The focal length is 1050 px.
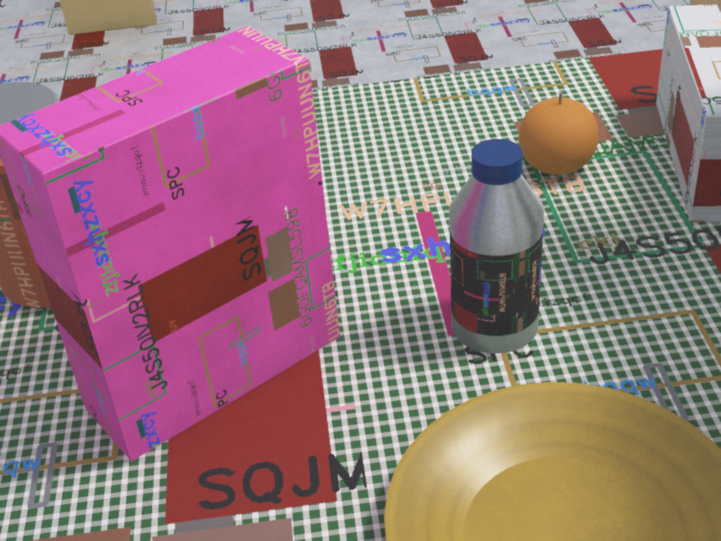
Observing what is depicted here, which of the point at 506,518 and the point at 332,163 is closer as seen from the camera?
the point at 506,518

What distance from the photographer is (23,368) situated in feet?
2.29

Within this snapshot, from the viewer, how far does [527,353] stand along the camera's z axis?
67.6 cm

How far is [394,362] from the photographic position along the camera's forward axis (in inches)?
26.66

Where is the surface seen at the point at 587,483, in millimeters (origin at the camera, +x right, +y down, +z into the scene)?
(126, 119, 585)

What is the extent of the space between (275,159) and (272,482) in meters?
0.19

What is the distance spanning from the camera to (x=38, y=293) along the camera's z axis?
729 mm

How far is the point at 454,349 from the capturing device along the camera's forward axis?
26.90 inches

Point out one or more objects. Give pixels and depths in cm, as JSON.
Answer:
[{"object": "box", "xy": [179, 232], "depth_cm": 56.9}, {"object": "bottle", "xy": [496, 252], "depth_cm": 62.6}]

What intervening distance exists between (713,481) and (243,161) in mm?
306

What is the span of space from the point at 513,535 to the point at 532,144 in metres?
0.34

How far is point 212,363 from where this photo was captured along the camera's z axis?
2.074ft

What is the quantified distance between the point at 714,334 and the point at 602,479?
150mm

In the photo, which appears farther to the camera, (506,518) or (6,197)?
(6,197)

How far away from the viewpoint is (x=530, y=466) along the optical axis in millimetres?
598

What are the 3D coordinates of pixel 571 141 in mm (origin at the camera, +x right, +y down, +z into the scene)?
(159, -97, 792)

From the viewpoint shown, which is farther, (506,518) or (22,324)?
(22,324)

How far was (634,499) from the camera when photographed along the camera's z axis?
57.4 centimetres
